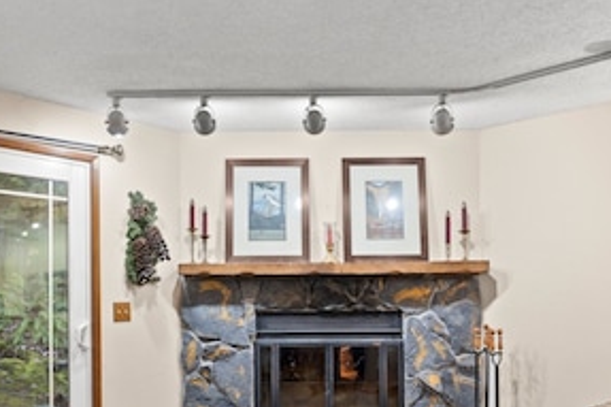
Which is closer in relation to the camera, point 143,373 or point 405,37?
point 405,37

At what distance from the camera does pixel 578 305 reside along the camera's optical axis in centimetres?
381

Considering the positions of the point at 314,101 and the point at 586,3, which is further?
the point at 314,101

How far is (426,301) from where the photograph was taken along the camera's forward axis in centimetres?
412

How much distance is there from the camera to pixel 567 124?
399 cm

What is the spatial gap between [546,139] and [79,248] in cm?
296

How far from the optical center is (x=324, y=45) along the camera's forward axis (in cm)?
288

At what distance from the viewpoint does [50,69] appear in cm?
309

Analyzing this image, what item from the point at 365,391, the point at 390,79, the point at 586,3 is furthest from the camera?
the point at 365,391

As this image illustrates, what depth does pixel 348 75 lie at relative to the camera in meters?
3.23

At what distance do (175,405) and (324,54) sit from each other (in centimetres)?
243

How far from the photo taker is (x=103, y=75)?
3.17 metres

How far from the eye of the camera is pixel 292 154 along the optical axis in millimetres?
4250

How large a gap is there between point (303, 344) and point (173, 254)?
106cm

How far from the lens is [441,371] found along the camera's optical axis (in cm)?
402

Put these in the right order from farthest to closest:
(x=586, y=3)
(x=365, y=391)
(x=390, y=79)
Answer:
(x=365, y=391)
(x=390, y=79)
(x=586, y=3)

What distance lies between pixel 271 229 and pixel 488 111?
153 centimetres

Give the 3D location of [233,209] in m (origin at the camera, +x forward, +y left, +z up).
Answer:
(4.17, 0.49, -0.06)

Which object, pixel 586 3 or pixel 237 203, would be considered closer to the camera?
pixel 586 3

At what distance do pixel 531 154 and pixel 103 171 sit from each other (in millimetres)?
2705

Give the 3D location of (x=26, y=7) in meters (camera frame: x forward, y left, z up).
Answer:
(2.47, 1.08, 0.74)

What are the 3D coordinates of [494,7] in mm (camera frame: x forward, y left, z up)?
(2582, -728, 736)

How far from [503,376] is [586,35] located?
7.23 ft
